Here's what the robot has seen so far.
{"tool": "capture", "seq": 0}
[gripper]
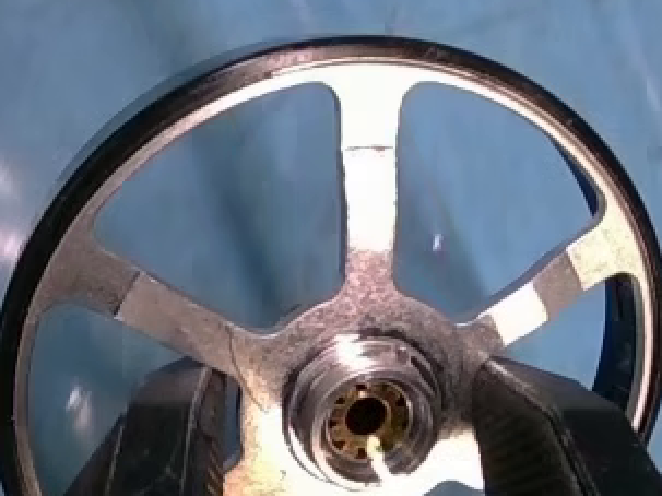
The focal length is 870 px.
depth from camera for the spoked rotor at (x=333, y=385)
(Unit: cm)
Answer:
about 9.3 centimetres
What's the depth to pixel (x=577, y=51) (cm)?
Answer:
about 18.0 centimetres
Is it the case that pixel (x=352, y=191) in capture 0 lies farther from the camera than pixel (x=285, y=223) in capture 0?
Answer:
no
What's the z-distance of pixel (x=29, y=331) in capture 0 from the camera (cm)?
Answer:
about 9.1 centimetres
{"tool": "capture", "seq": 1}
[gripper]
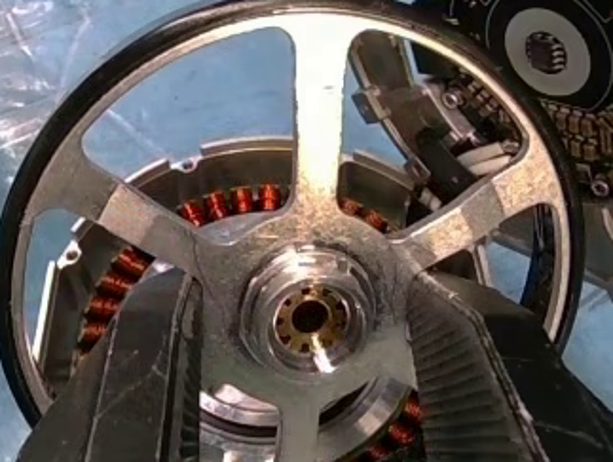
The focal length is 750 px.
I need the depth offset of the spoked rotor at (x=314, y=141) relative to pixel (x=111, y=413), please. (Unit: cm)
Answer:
about 2.9 centimetres
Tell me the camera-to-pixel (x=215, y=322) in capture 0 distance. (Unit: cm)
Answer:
about 9.4 centimetres
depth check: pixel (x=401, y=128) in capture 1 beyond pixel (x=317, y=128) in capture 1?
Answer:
yes
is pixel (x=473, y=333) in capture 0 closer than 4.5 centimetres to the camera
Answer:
no
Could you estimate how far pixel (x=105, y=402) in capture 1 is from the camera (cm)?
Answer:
about 6.8 centimetres
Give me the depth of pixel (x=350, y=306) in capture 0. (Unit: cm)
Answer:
about 9.5 centimetres
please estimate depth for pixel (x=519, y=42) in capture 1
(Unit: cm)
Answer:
about 12.6 centimetres
